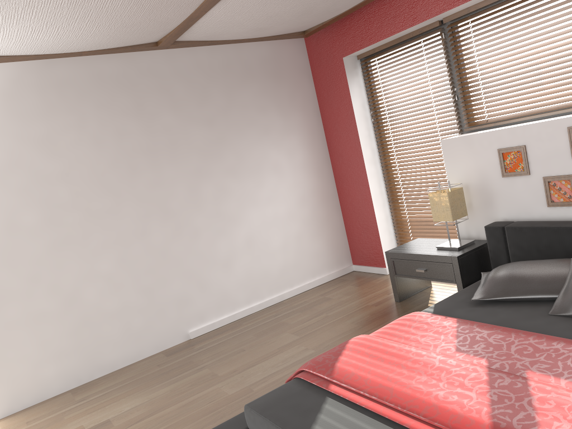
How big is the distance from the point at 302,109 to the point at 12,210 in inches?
108

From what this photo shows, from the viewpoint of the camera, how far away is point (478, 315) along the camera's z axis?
104 inches

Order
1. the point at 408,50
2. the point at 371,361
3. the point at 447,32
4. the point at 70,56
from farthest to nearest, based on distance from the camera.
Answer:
the point at 408,50 → the point at 447,32 → the point at 70,56 → the point at 371,361

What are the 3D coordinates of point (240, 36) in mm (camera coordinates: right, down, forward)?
(-363, -1423, 3951)

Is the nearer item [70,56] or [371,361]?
[371,361]

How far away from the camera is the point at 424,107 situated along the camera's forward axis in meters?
4.19

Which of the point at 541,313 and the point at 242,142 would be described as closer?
the point at 541,313

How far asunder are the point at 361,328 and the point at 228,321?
1.34 m

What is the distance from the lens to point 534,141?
10.5 ft

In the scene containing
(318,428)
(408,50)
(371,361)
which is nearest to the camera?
(318,428)

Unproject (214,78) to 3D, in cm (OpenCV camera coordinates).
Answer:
(-64, -121, 442)

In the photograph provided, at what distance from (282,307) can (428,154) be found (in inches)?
74.3

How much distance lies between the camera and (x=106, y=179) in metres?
3.91

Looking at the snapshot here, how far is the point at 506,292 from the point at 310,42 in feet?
10.5

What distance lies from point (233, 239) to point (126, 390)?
1.57 metres

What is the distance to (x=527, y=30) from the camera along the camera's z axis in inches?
133

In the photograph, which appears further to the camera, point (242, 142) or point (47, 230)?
point (242, 142)

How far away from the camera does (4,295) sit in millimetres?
3521

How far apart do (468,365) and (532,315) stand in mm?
660

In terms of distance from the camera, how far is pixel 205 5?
3056mm

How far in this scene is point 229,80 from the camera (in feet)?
14.8

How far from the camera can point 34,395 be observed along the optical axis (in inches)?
142

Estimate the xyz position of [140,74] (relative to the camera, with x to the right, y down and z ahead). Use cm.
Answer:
(-120, -115, 407)
